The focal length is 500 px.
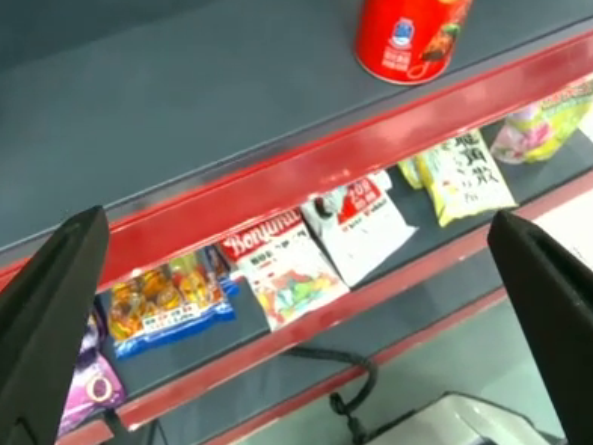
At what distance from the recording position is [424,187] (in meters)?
0.788

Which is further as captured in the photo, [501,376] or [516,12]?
[501,376]

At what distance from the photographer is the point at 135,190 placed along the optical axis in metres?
0.283

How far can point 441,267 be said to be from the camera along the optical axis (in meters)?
0.786

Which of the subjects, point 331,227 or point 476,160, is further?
point 476,160

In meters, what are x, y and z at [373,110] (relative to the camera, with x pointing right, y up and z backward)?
(0.049, 0.071, -0.326)

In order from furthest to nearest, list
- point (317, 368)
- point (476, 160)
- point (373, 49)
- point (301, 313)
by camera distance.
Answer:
point (317, 368), point (476, 160), point (301, 313), point (373, 49)

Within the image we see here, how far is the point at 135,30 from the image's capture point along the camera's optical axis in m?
0.351

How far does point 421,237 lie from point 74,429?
543 mm

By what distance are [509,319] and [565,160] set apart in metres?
0.566

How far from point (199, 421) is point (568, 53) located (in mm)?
875

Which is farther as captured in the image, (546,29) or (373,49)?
(546,29)

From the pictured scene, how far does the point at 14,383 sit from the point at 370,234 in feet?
2.175

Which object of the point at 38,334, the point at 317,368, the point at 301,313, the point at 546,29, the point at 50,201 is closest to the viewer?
the point at 38,334

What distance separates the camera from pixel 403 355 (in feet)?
3.944

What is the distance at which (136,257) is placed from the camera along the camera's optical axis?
0.291 m

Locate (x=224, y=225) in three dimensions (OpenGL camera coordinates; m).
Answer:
(-0.046, -0.002, -0.309)

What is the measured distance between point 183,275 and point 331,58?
40.1 cm

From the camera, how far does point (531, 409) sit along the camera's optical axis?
1201 mm

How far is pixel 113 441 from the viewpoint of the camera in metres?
0.886

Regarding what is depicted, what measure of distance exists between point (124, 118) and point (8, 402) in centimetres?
26.5

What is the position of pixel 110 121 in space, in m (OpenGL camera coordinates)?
(-0.118, 0.064, -0.309)

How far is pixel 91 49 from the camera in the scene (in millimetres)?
341
